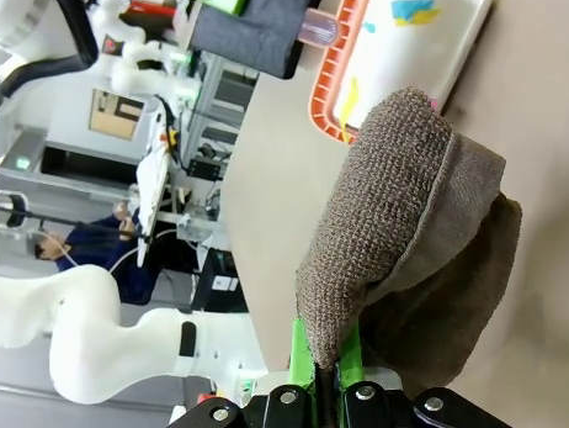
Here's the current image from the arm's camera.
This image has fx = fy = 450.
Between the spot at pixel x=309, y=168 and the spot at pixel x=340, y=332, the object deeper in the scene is the spot at pixel x=309, y=168.
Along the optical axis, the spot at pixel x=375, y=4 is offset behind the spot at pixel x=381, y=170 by 0.141 m.
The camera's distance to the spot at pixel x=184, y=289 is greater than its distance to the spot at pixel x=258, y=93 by 2.521 m.
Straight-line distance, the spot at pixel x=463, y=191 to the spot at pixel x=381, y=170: 0.026 m.
